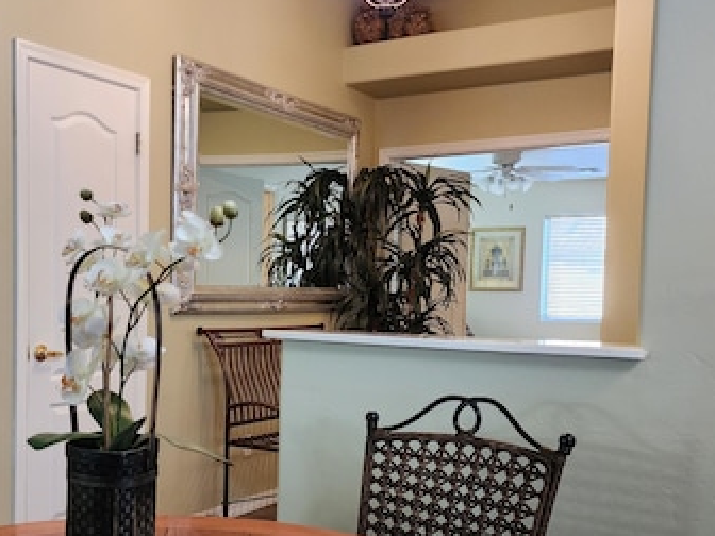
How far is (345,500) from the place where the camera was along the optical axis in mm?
2181

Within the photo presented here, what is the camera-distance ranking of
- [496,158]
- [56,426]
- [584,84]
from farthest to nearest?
[496,158]
[584,84]
[56,426]

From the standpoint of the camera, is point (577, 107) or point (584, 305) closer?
point (577, 107)

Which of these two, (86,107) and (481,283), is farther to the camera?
(481,283)

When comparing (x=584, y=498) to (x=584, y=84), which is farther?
(x=584, y=84)

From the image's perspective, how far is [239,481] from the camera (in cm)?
420

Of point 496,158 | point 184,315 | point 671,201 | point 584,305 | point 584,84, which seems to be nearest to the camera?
point 671,201

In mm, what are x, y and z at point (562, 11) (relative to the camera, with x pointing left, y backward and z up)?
(-1163, -5071, 1460)

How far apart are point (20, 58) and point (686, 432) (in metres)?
2.49

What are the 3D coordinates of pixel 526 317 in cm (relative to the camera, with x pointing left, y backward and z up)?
(-168, -847, -52)

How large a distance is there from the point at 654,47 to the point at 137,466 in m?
1.46

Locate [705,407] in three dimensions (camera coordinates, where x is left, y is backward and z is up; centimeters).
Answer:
(-73, -180, -30)

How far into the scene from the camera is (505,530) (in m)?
1.57

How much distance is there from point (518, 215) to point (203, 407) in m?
5.41

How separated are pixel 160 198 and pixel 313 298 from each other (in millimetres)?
1391

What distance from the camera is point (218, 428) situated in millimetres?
4008

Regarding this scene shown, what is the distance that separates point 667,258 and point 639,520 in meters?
0.58

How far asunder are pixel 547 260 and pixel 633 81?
5.72 metres

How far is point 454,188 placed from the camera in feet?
17.1

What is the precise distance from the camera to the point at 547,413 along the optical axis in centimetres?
193

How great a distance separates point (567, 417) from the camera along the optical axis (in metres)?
1.91

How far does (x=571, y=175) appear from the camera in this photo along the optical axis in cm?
790

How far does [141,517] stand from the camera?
1044mm
